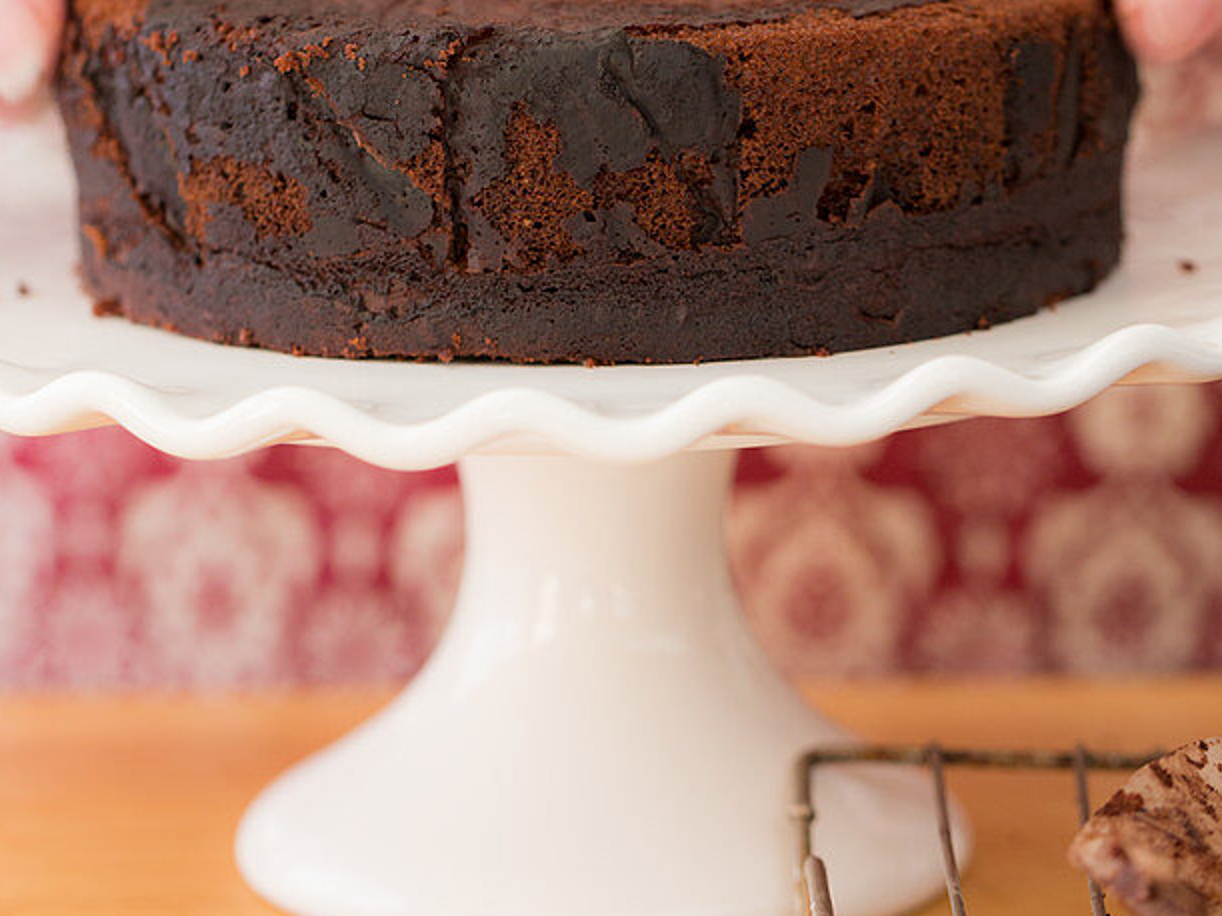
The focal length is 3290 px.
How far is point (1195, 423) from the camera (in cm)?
79.3
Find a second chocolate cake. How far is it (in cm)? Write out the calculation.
Location: (595, 129)
Edge pixels: (75, 129), (1123, 129)
Size in pixels = 1123 − 75 = 1048 px
Real size ≈ 19.0 cm
Depth = focal length × real size / size in pixels = 3290 × 19.0 / 1048 = 59.6 cm
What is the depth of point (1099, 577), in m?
0.80
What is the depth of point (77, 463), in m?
0.81
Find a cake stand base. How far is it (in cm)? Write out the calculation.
Location: (587, 753)
Edge pixels: (243, 819), (917, 773)
Size in pixels = √((917 − 243)² + (819 − 773)²) = 676 px
Real size ≈ 12.5 cm
Depth = focal length × real size / size in pixels = 3290 × 12.5 / 676 = 60.8 cm
